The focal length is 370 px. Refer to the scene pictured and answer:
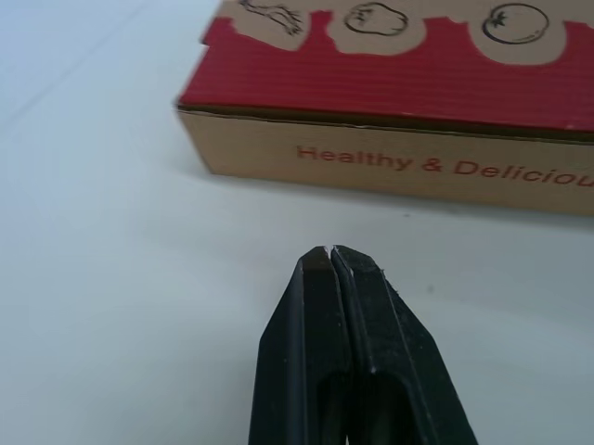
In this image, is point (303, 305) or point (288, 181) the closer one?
point (303, 305)

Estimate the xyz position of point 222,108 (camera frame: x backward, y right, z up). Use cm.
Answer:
(-12.0, -2.5, 3.7)

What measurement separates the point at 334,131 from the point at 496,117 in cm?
4.6

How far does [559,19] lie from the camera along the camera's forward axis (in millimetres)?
122

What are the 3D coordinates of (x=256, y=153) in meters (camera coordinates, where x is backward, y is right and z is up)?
(-0.133, -0.015, 0.025)

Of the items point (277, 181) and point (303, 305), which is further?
point (277, 181)

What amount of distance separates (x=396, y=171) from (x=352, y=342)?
7.7 cm

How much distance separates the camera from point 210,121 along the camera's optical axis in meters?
0.125

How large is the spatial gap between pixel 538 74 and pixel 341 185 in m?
0.071

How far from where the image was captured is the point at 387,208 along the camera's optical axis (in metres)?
0.132

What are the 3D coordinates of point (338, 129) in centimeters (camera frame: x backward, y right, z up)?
(-11.4, 1.2, 2.9)

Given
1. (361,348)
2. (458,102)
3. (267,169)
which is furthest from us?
(267,169)

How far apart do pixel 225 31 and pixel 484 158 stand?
0.103 metres

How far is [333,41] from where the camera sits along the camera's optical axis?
0.128 m

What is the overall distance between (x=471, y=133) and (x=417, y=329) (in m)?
0.067

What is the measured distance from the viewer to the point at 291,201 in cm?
13.9

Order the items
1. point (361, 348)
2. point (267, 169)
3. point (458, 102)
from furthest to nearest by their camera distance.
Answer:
1. point (267, 169)
2. point (458, 102)
3. point (361, 348)

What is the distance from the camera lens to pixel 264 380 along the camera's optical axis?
0.059 metres

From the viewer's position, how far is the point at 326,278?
74mm

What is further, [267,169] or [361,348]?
[267,169]

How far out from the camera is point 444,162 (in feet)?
0.383

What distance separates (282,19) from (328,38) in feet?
0.071

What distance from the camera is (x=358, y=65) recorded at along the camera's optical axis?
0.120m
